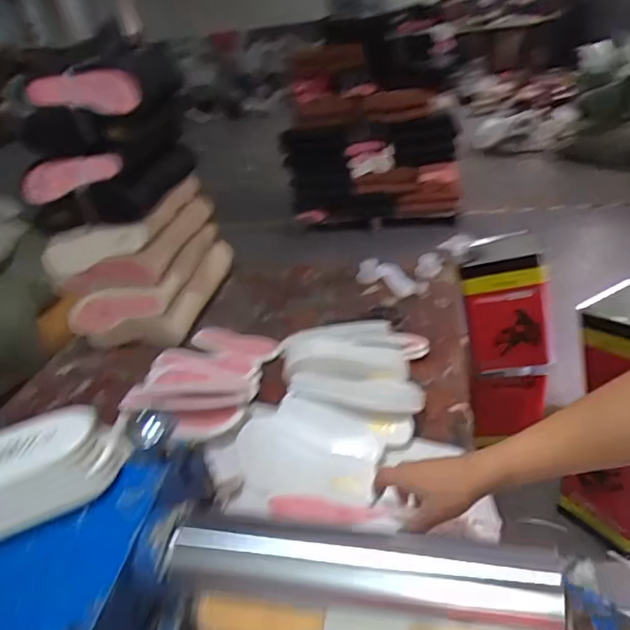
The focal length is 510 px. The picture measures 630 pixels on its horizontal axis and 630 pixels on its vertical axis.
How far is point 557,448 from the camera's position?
46.3 cm

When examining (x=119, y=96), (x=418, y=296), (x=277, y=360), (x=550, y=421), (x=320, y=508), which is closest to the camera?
(x=550, y=421)

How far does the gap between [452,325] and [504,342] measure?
48.0 cm

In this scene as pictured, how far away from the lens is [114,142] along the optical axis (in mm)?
947

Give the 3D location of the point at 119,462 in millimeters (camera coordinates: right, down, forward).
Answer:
(-146, 110, 379)

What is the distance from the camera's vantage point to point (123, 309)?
1094mm

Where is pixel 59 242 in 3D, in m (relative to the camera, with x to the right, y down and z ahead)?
(-0.512, -0.146, 1.014)

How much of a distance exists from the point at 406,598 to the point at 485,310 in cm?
122.9

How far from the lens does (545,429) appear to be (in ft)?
1.564

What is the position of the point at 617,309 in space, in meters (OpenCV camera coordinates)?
(0.730, -0.013, 1.222)

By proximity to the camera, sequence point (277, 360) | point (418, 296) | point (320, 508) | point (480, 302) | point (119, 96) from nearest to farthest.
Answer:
1. point (320, 508)
2. point (119, 96)
3. point (277, 360)
4. point (418, 296)
5. point (480, 302)

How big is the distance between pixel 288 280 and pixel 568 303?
1.761 metres

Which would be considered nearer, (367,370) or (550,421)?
(550,421)

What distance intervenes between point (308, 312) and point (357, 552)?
861 mm

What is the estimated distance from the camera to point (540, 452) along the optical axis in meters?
0.472

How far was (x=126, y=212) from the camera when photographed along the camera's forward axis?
103.5 cm

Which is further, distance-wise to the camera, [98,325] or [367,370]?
[98,325]

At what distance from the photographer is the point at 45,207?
97.5 centimetres

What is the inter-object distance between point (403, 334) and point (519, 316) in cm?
61.2

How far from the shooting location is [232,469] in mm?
766

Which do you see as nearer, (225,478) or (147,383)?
(225,478)

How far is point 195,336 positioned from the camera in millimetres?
1144

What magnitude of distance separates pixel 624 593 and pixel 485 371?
66.3 centimetres
